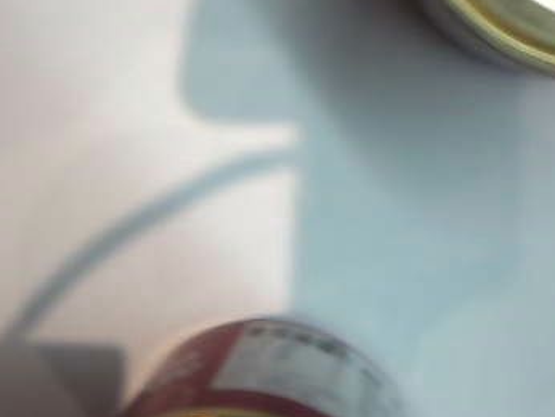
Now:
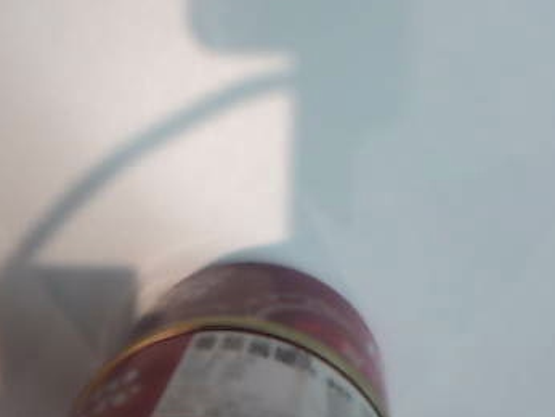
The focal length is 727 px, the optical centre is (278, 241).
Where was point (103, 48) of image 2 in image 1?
out of view
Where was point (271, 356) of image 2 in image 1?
moved
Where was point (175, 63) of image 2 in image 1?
out of view
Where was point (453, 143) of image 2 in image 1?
out of view
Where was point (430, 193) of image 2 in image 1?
out of view
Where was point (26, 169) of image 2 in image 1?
out of view
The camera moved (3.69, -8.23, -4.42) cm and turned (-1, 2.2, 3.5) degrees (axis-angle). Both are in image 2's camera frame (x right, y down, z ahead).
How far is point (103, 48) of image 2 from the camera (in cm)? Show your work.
Same point in image 1: out of view, so can't triangulate
Depth by eye ≈ 13.6 cm
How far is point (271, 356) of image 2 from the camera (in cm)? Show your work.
Same point in image 1: it moved, so can't triangulate
Depth by eye ≈ 10.3 cm
